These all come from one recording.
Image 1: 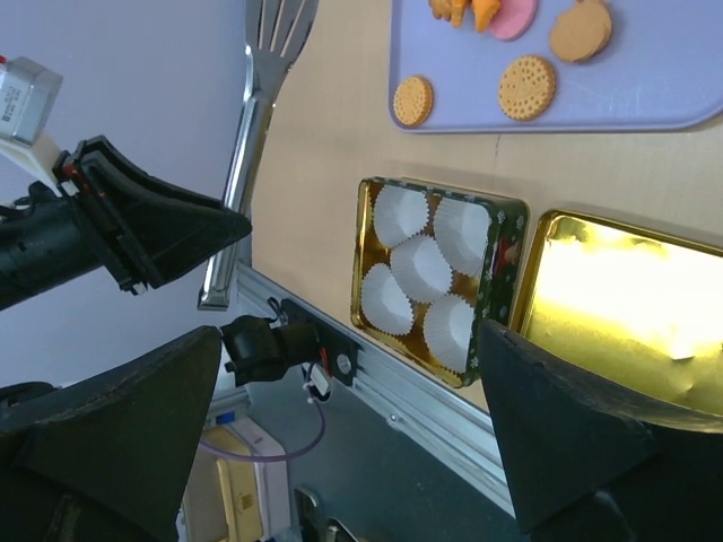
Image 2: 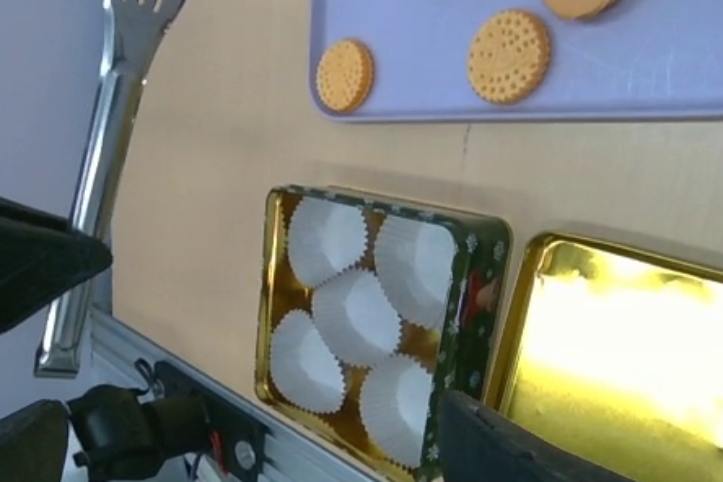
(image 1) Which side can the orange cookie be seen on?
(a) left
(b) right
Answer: b
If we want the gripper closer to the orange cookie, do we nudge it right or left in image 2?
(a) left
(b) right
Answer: b
